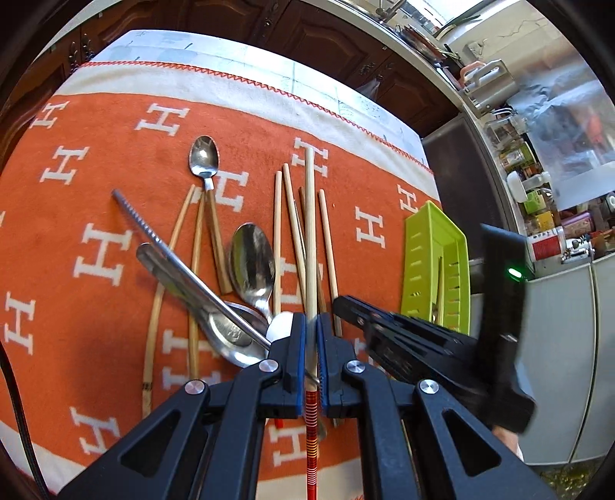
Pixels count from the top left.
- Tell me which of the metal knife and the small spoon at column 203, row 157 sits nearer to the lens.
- The metal knife
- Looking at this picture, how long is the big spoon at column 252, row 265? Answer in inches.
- 2.5 in
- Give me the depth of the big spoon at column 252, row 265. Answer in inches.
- 6.8 in
